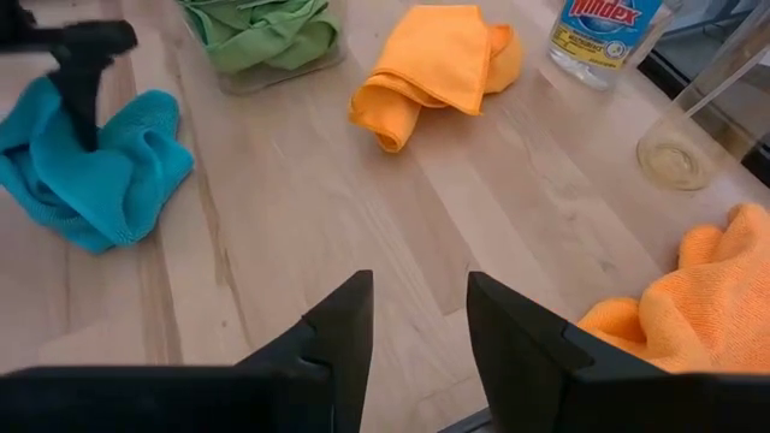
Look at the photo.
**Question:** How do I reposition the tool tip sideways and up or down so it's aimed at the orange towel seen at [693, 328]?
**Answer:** Right: 0.192 metres / down: 0.102 metres

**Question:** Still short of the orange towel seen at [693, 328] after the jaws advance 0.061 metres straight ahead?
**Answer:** Yes

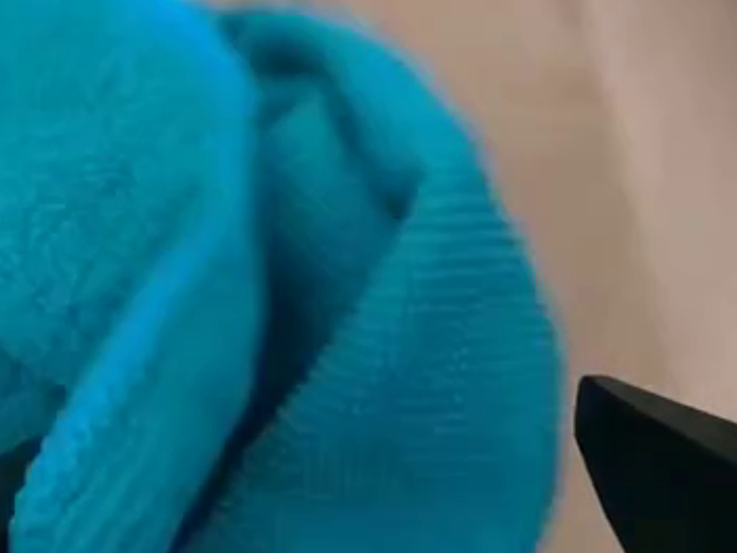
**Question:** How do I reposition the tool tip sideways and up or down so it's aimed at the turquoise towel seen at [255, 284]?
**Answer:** Left: 0.016 metres / up: 0.028 metres

